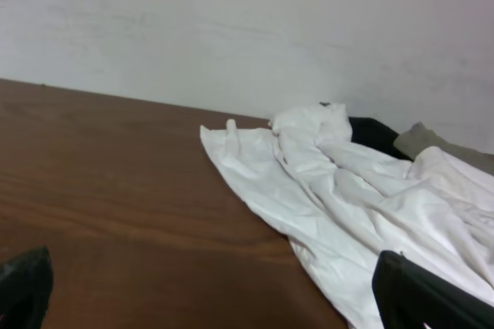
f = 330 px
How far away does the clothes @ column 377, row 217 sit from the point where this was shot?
12.3in
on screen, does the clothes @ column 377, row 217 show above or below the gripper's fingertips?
above
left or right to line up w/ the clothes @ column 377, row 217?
right
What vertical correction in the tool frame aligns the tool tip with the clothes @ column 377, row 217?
down: 4.4in
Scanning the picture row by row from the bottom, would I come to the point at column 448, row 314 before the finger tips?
yes
